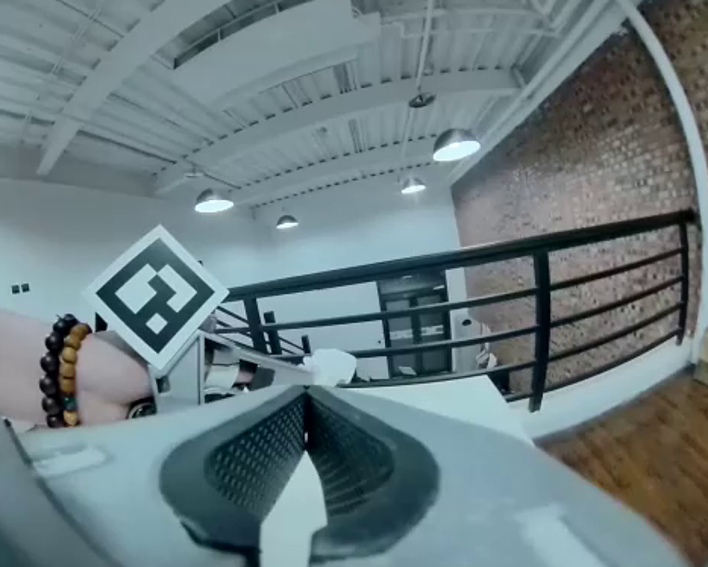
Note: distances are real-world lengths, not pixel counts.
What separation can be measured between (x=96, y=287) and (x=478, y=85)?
3.690 meters

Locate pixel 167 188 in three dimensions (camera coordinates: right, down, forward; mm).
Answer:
(-3028, -1588, 2850)

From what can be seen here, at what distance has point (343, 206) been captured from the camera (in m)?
6.105

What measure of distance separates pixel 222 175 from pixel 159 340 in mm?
4832

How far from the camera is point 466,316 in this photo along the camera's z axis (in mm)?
6361

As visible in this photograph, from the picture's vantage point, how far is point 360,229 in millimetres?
6168

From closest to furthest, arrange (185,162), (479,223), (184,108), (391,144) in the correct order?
(184,108) < (185,162) < (391,144) < (479,223)

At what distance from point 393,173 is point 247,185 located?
381.6cm

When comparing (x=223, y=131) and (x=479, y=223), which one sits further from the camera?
(x=479, y=223)

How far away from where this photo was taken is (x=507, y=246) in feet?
3.036

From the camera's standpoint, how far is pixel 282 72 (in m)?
1.463

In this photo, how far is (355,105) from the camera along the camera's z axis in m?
2.355

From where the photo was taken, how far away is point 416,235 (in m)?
6.175

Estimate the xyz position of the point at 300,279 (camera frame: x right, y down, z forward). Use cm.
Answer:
(-24.1, -1.6, 103.4)

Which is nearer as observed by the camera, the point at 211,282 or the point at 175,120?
the point at 211,282

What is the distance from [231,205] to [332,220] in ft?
11.901

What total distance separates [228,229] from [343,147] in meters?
3.335

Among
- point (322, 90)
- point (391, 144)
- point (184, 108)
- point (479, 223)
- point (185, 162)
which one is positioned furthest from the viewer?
point (479, 223)

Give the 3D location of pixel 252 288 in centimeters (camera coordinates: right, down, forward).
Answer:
(-50.7, 3.0, 108.1)

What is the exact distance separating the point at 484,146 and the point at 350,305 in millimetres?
4875

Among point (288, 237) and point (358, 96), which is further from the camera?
point (288, 237)

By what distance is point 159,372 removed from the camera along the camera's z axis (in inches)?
3.94

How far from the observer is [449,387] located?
1.395 ft
